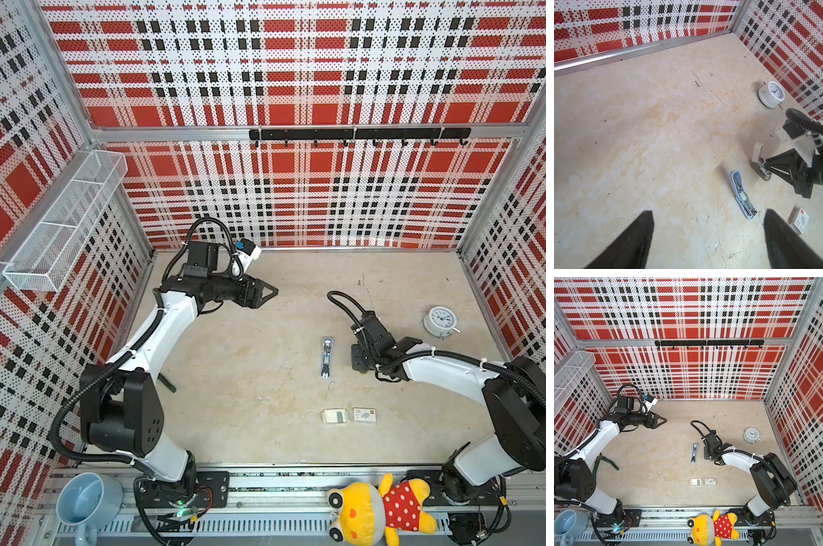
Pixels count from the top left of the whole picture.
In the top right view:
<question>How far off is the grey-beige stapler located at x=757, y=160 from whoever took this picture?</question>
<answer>37.1 centimetres.</answer>
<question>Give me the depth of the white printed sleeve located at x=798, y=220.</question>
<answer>34.8 centimetres.</answer>
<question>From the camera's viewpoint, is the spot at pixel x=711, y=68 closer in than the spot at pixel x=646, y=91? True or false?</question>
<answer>False.</answer>
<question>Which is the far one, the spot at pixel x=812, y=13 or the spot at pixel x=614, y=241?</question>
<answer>The spot at pixel x=812, y=13.</answer>
